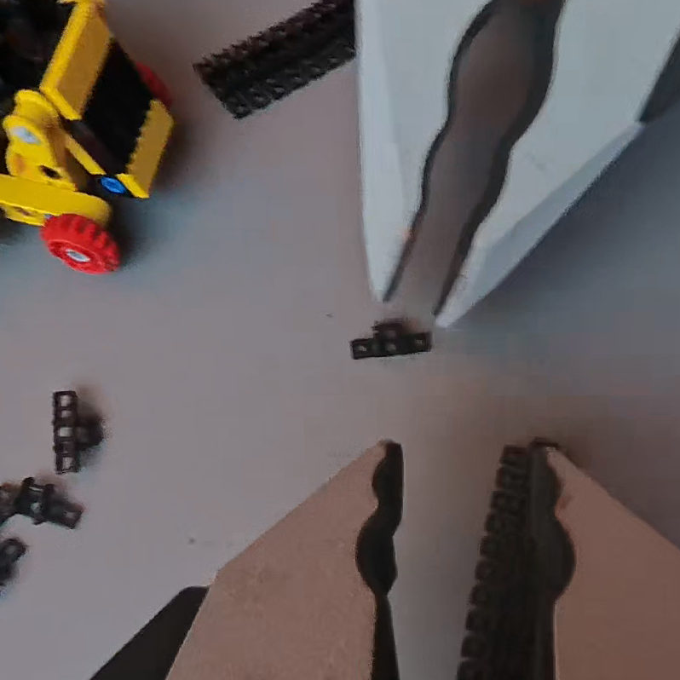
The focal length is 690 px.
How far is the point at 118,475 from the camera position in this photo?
0.598ft

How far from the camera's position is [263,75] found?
238 millimetres

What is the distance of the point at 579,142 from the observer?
16.2cm

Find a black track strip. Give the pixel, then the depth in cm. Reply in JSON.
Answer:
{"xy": [480, 672], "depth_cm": 15.2}

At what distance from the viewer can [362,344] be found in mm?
195

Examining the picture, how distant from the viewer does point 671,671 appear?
0.222 feet

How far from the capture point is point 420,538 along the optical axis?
0.558 feet

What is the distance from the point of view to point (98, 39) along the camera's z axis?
7.36 inches
